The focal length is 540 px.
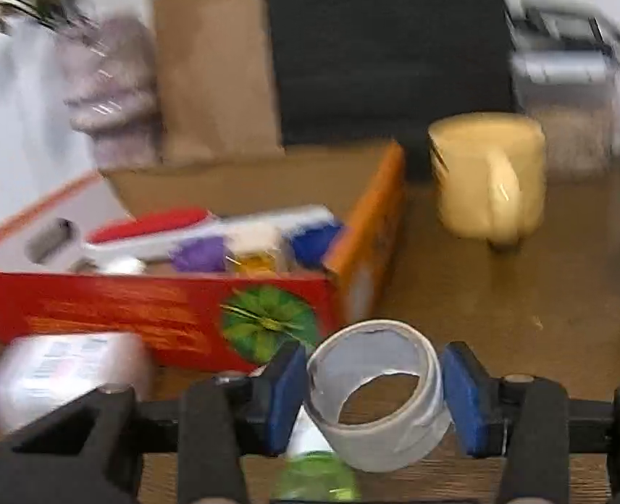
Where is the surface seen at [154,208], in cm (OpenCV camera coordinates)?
(-16.7, -4.5, 56.1)

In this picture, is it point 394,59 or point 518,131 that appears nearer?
point 518,131

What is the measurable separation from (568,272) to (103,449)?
1.156 ft

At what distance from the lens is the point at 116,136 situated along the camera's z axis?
0.702 metres

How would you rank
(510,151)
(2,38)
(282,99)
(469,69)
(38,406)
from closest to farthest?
(38,406)
(510,151)
(469,69)
(282,99)
(2,38)

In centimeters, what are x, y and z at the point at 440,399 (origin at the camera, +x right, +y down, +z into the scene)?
(3.2, 3.7, 12.7)

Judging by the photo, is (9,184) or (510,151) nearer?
(510,151)

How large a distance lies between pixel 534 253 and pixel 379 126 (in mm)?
230

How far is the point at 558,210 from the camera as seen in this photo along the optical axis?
1.453ft

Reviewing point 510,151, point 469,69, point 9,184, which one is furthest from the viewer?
point 9,184

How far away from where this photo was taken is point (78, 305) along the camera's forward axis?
0.331 meters

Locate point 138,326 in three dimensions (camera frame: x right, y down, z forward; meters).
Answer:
(-0.107, 0.047, 0.322)

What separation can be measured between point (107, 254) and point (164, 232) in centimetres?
5.9

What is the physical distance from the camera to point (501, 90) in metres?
0.481

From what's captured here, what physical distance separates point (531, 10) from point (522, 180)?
0.688 ft

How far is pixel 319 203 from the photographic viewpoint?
49.8cm

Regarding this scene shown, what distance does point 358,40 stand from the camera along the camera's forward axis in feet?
1.694

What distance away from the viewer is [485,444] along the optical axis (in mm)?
91

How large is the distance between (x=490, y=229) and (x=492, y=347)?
11.2cm

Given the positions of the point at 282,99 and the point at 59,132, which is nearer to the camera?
the point at 282,99

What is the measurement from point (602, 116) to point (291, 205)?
0.321 metres

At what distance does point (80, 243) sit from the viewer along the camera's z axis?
19.94 inches

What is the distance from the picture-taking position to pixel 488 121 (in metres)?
0.454
